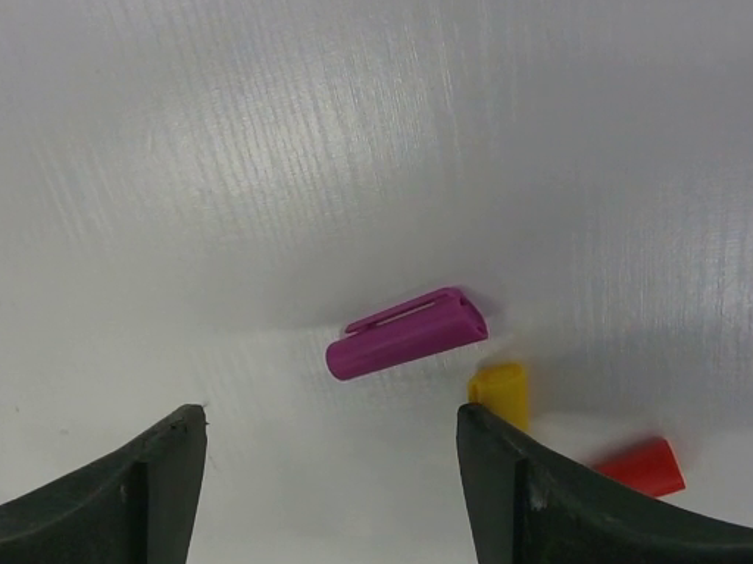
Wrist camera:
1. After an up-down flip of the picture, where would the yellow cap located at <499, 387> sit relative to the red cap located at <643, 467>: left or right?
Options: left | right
left
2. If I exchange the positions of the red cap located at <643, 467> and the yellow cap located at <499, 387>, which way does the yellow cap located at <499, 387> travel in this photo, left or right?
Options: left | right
right
